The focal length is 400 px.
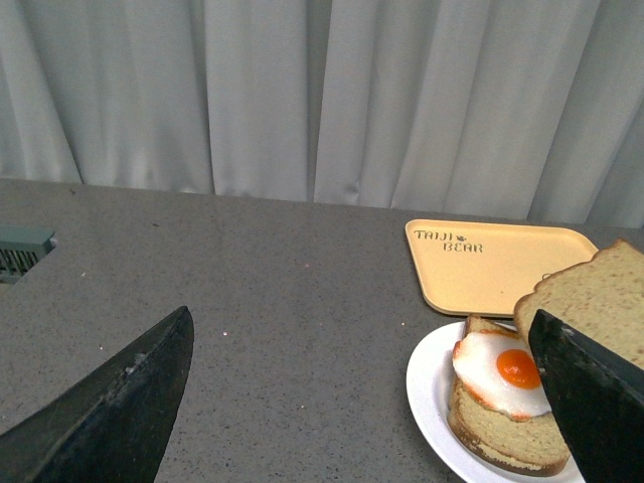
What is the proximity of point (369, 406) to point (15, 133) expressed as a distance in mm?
768

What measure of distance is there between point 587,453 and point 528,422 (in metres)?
0.30

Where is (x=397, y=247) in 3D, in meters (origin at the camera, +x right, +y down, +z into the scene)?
(0.121, -0.001, 0.641)

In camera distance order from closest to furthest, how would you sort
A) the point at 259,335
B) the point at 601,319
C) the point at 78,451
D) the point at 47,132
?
1. the point at 78,451
2. the point at 601,319
3. the point at 259,335
4. the point at 47,132

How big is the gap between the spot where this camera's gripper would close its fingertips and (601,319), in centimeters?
30.2

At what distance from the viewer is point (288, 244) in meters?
0.63

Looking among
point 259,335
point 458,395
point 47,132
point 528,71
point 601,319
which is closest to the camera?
point 601,319

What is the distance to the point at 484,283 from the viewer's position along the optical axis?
1.871 ft

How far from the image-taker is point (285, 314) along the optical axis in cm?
49.4

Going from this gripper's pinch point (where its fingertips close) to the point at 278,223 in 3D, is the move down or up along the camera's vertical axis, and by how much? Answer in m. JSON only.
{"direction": "up", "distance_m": 0.061}

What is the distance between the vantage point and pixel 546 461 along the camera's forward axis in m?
0.32

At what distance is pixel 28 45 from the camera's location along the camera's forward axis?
62.1cm

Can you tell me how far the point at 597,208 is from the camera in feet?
2.41

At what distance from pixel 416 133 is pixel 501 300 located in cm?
29.5

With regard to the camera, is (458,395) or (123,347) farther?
(123,347)

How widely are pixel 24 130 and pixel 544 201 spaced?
0.94 m

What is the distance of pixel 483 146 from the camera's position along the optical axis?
26.36 inches

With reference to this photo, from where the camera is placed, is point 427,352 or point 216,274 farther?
point 216,274

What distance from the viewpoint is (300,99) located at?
2.111ft

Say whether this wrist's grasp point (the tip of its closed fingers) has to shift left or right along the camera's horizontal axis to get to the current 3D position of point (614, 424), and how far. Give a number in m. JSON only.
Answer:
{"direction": "right", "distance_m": 0.045}

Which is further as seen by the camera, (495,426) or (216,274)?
(216,274)

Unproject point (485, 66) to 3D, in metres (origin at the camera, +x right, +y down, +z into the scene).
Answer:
(0.248, -0.274, 0.604)

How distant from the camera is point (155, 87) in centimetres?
63.7

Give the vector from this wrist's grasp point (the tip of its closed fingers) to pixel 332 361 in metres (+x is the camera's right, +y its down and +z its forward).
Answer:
(0.003, 0.102, 0.333)

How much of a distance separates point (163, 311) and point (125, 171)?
1.287ft

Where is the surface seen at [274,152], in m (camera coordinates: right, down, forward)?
(-0.083, -0.165, 0.700)

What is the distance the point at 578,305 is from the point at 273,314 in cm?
31.9
